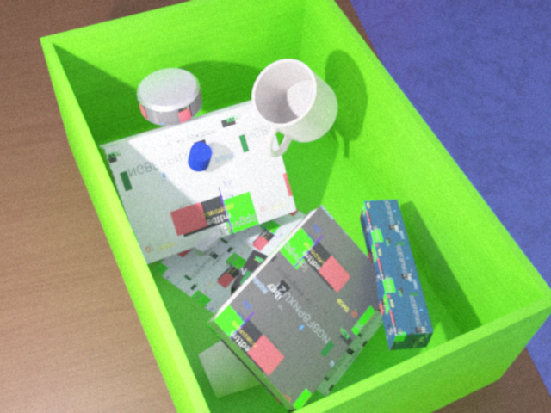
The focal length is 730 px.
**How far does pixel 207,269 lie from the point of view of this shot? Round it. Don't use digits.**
one hundred three centimetres

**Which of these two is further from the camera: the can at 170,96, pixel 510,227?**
pixel 510,227

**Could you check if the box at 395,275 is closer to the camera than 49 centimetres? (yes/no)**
no

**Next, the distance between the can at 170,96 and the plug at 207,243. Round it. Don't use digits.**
twenty centimetres

